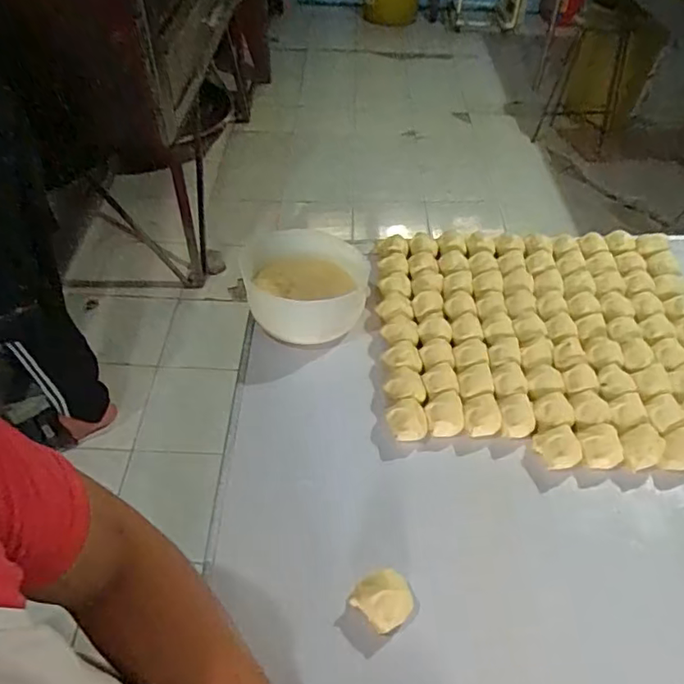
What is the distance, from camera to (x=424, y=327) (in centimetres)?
78.2

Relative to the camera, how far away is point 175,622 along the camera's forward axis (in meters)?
0.42

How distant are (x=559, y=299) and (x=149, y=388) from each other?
1.45 m

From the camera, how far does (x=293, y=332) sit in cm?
77.3

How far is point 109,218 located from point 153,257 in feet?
0.87

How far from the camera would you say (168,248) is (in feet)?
7.41

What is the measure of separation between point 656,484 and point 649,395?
0.11 m

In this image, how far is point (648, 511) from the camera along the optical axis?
63.6 centimetres

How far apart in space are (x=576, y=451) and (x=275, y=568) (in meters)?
0.36

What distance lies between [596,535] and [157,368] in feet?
5.11

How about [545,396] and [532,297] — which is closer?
[545,396]

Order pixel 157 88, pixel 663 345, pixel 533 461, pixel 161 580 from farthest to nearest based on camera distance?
pixel 157 88, pixel 663 345, pixel 533 461, pixel 161 580

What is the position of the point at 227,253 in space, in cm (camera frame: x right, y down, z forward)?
(-45.1, -34.8, 225.4)

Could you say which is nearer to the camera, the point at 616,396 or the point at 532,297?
the point at 616,396

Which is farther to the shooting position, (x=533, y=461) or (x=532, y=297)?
(x=532, y=297)

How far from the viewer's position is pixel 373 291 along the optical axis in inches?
34.62

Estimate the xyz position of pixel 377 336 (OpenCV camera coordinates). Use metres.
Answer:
(0.050, -0.008, 0.806)

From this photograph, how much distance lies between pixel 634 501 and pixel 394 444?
0.28 metres

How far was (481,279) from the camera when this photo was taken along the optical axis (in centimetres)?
84.5

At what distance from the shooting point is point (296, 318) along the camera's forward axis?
29.68 inches

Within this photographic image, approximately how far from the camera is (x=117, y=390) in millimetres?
1874

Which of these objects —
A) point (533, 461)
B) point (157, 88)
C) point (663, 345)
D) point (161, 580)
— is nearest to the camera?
point (161, 580)

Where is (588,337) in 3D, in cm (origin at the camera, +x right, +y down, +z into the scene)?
(32.7, -0.6, 75.8)
